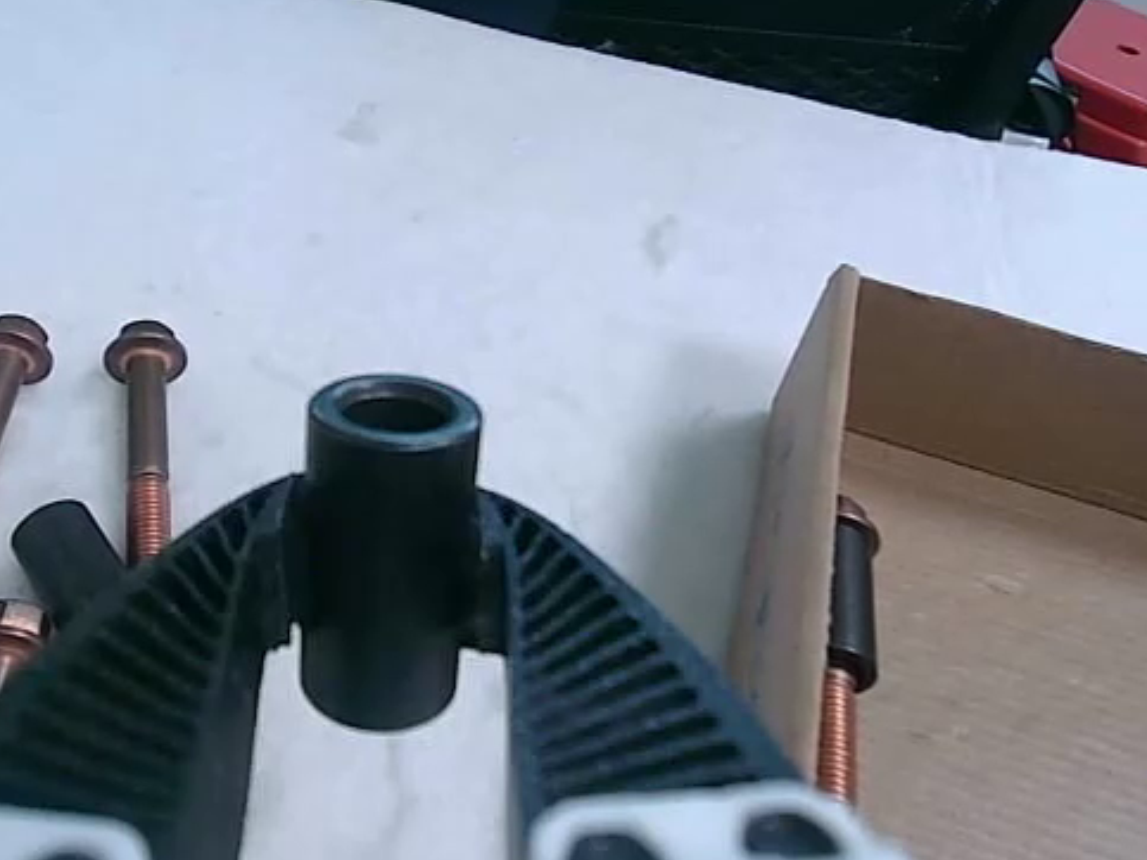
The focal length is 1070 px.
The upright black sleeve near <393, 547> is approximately 2.2 cm in width.
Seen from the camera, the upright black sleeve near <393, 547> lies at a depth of 11.8 cm.
